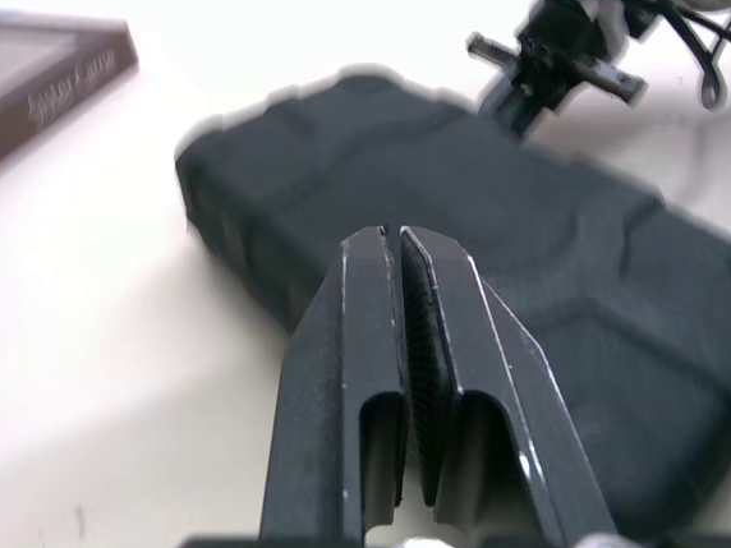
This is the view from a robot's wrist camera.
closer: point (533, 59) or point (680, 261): Point (680, 261)
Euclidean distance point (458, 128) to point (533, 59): 9.5cm
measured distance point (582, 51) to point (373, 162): 15.0cm
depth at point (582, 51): 27.3cm
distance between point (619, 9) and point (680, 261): 16.8cm
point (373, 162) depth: 21.2cm
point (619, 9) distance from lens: 26.9cm
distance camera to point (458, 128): 23.1cm
